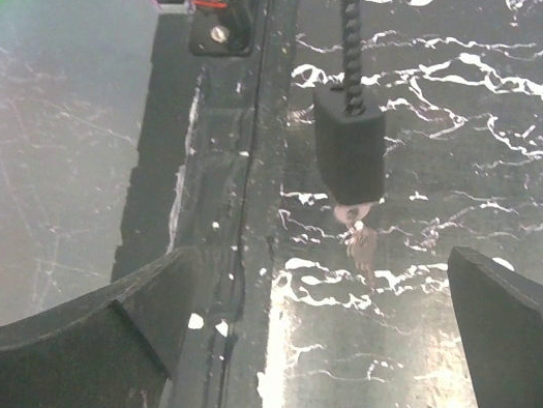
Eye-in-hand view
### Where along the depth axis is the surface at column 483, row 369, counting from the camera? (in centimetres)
Approx. 11.0cm.

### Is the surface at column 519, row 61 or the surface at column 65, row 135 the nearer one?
The surface at column 519, row 61.

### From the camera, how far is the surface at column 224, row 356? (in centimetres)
Approx. 40.8cm.

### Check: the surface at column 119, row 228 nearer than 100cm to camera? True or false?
True.

